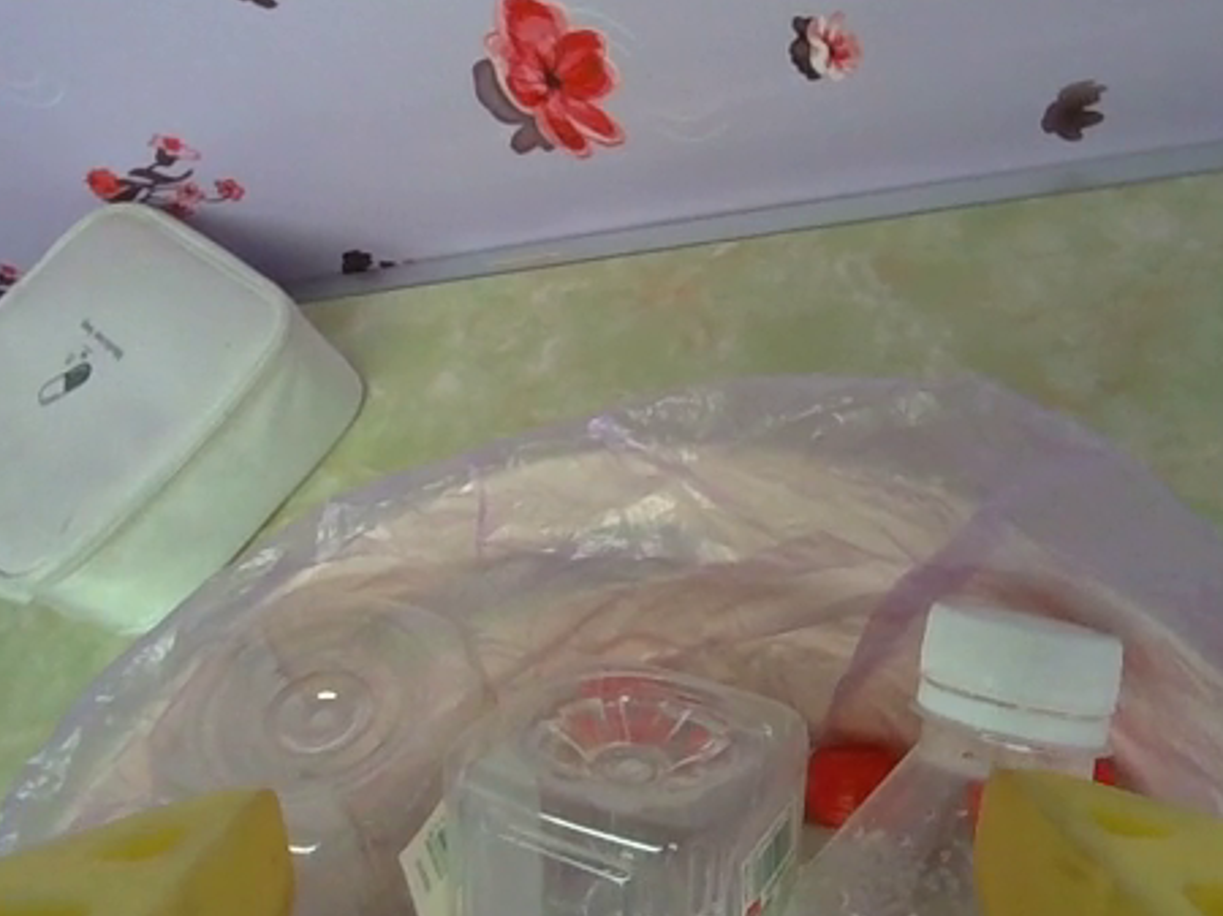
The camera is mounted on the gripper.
(1) If someone looks at a mirrored copy of this photo, which side, left or right, should they search for the white box at [129, 414]?
[A] right
[B] left
Solution: A
(2) Which side edge, left or right, could the white cap at [1034, 680] reach only after the longer sideways trip?
[A] right
[B] left
Solution: B
